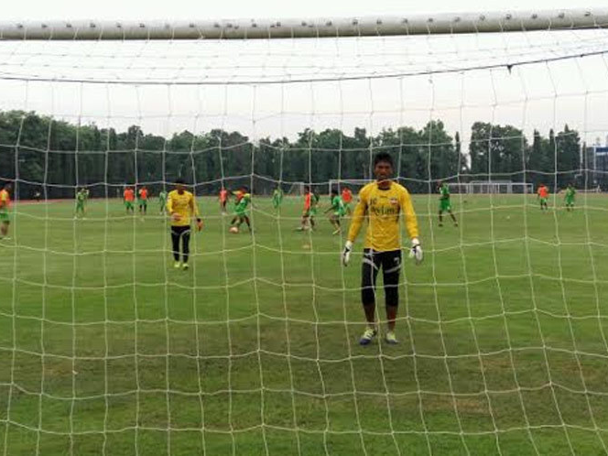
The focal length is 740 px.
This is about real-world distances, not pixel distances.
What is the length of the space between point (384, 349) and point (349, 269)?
241 inches

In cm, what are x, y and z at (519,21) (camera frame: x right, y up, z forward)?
(154, 147, 522)

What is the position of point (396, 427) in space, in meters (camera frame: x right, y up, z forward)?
(0.60, -1.30, 4.82)

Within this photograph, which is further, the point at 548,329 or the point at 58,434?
the point at 548,329

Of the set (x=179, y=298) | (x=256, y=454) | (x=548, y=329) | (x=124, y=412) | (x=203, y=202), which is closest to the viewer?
(x=256, y=454)

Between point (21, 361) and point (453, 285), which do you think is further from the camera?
point (453, 285)

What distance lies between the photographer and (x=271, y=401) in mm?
5355

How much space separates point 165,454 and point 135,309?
4.68 meters

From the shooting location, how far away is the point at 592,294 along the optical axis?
9.95 meters

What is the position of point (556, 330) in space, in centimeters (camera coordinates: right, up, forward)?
(263, -107, 763)

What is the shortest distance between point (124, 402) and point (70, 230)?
18.2 m

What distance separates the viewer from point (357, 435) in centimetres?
467

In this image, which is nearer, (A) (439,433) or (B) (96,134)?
(A) (439,433)

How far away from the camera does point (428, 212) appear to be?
7278 millimetres

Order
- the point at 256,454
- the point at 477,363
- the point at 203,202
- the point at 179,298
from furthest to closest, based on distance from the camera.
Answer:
the point at 203,202 → the point at 179,298 → the point at 477,363 → the point at 256,454

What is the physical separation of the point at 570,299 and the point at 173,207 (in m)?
6.53

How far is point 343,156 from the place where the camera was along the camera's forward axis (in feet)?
20.4

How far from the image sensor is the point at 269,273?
12.9 metres

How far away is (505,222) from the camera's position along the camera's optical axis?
972 inches

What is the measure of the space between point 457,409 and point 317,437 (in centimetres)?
109

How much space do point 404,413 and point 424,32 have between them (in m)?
2.71

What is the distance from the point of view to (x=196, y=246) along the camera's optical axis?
18.0m

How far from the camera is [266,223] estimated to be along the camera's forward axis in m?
25.9
